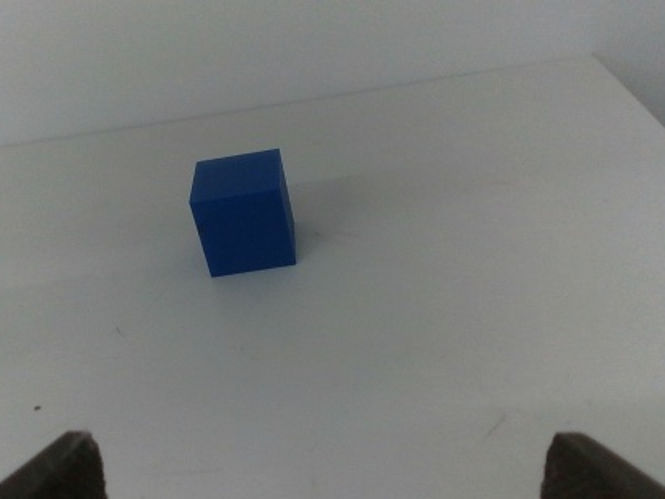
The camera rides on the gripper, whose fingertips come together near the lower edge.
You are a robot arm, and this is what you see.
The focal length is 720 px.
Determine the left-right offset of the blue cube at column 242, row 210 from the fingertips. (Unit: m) left by 0.032 m
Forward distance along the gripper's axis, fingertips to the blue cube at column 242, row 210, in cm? approx. 28.7 cm
